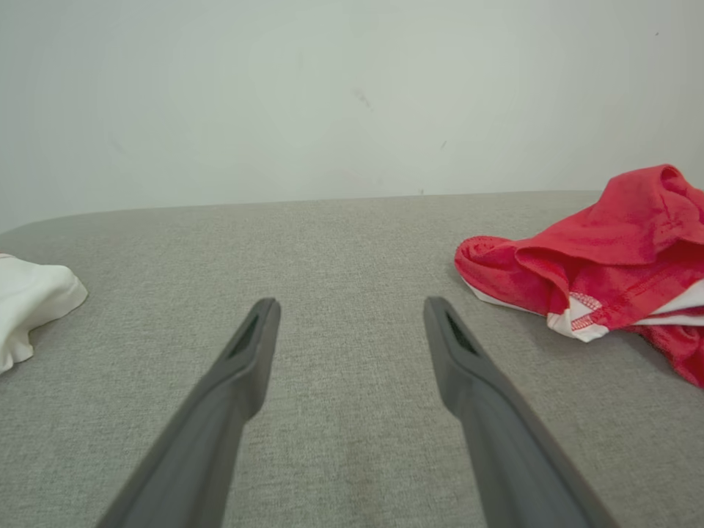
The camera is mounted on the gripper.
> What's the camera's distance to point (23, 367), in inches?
7.8 in
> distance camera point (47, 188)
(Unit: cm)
58.5 cm
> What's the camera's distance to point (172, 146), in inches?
23.0 in
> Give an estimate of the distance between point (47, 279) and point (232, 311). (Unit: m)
0.116 m
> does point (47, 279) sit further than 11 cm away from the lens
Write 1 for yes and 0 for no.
1
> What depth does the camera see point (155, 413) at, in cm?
17.8 cm
